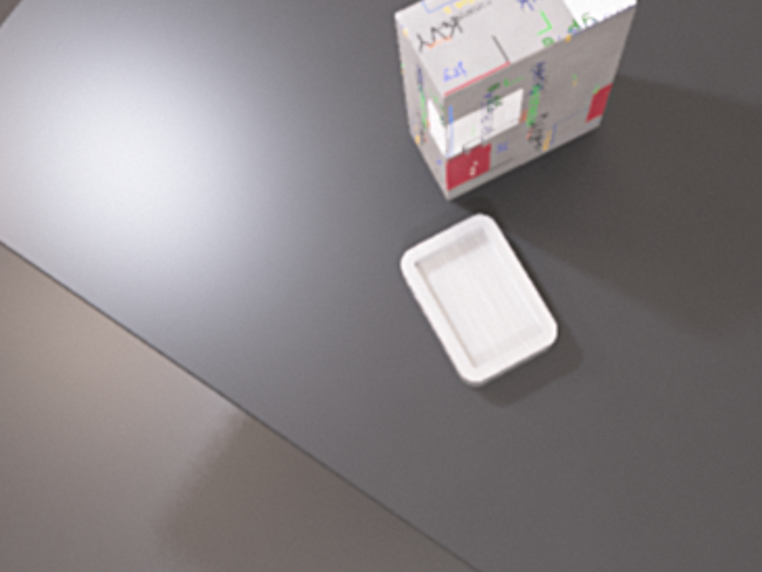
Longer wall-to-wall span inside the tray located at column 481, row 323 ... 90 mm
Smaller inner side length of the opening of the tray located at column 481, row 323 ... 57 mm
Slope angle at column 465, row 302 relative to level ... 0 degrees
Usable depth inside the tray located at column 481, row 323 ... 12 mm
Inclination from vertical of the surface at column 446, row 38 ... 90 degrees
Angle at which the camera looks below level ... 74 degrees
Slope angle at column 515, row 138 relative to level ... 90 degrees
